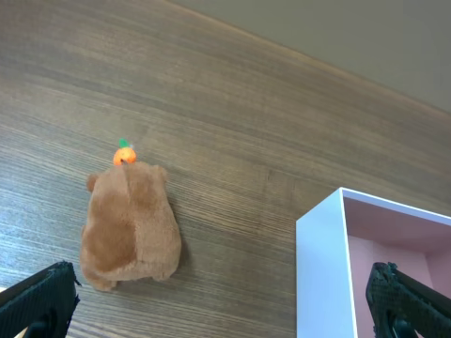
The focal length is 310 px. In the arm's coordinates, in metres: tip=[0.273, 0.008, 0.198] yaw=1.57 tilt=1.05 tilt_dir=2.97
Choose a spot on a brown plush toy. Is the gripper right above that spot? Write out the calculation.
Brown plush toy: pixel (130, 234)
Where the gripper would land: (155, 333)
Offset right in the picture ≈ -0.032 m
Offset up in the picture ≈ 0.057 m
Picture right, in the arm's axes = (cos(yaw), sin(yaw)) = (cos(1.57), sin(1.57)) = (0.001, 1.000)
Picture up, in the arm's axes = (-sin(yaw), cos(yaw)) = (-1.000, 0.001)
Move = offset right × picture right + offset up × picture up = -0.032 × (0.001, 1.000) + 0.057 × (-1.000, 0.001) = (-0.057, -0.032) m
New position = tip + move = (0.273, 0.008) + (-0.057, -0.032) = (0.216, -0.024) m
Length of the move = √((-0.057)² + (-0.032)²) = 0.065 m
Lined up (within 0.02 m)? 0.065 ≥ 0.02, so no
